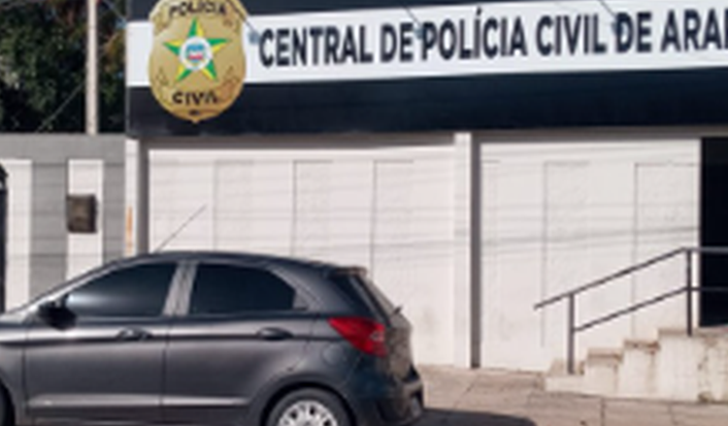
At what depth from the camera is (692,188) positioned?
499 inches

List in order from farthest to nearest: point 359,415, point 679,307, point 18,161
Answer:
point 18,161, point 679,307, point 359,415

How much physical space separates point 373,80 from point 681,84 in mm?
3575

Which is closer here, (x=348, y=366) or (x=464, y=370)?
(x=348, y=366)

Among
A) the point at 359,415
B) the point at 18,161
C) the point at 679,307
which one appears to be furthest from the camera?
the point at 18,161

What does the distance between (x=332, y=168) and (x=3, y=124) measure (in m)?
12.0

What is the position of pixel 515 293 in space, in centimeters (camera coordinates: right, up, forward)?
(176, -94, 1314)

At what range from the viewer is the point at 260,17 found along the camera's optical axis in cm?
1395

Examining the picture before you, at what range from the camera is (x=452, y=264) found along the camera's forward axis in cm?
1329

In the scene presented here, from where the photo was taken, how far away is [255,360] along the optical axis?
814cm

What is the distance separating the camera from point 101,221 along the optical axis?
48.2 feet

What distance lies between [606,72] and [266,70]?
4.11 meters

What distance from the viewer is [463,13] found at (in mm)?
13218

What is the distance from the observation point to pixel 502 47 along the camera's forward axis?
42.9 feet

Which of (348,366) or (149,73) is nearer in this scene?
(348,366)

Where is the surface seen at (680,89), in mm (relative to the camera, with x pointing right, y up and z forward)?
(3544, 1387, 12536)

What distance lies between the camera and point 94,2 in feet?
60.4

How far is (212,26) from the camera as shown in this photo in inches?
557

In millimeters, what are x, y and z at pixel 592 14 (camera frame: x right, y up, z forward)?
(2606, 2261, 12795)

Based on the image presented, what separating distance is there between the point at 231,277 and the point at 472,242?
5.20 m

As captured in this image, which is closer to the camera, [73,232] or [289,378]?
[289,378]

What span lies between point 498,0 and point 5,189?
7.38 meters

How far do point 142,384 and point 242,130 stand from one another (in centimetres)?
612
